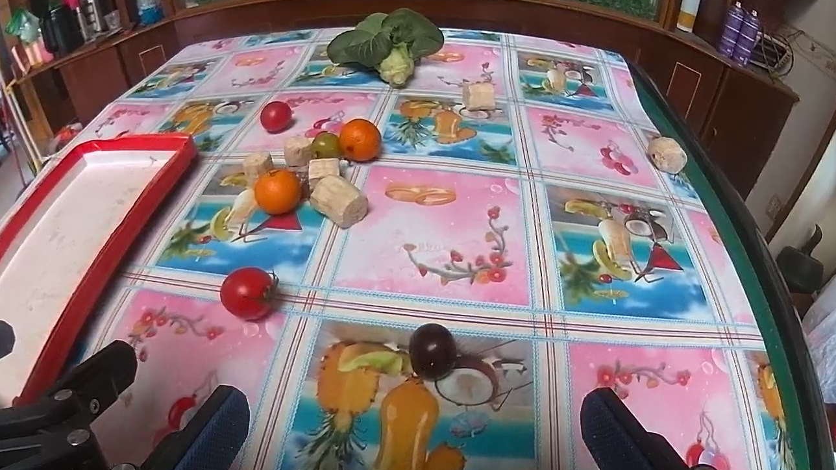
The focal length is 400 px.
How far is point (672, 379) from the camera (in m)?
0.194
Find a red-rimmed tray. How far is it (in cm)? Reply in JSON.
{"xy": [91, 224], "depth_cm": 27.6}
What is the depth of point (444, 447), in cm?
17.6
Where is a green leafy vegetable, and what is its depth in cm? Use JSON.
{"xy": [383, 43], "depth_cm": 39.4}
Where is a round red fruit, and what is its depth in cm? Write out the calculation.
Position in the image: (246, 292)
Endpoints: (241, 318), (254, 267)
Span in the image = sqrt((254 - 241)^2 + (318 - 267)^2) = 53 px
Physical span: about 2.9 cm
Distance from the camera = focal length * physical span / span in the image = 400 * 2.9 / 53 = 21.9 cm
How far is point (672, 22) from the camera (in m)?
0.918
